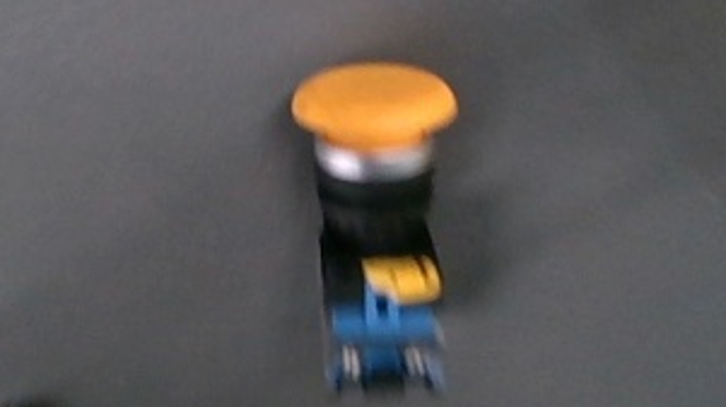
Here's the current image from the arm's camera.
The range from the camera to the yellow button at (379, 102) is 22.0 centimeters.
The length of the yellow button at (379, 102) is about 3.9 centimeters.
